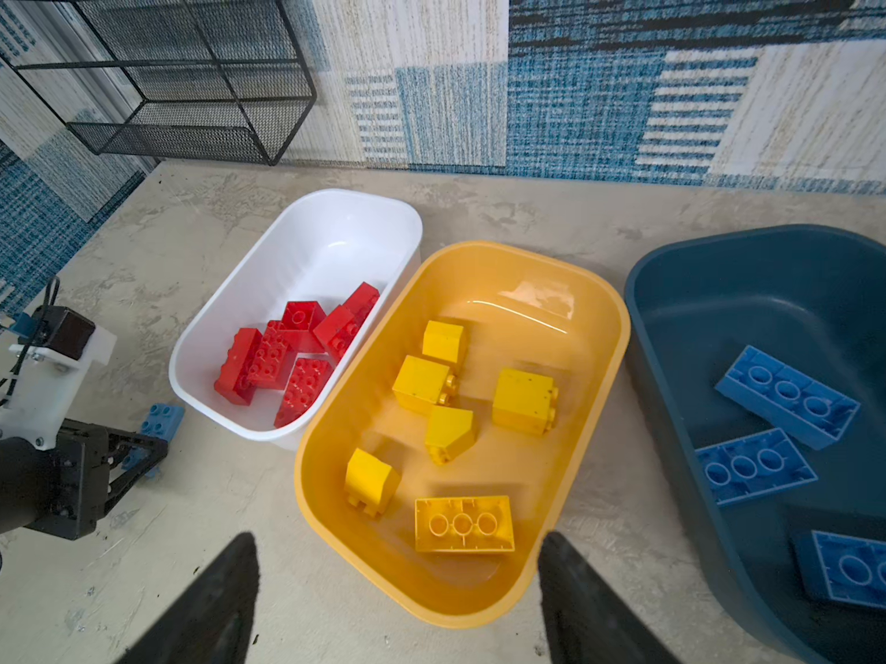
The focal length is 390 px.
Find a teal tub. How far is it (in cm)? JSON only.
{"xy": [811, 282], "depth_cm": 28.9}
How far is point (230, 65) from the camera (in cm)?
50.6
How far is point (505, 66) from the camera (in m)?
0.41
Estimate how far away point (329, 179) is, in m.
0.54
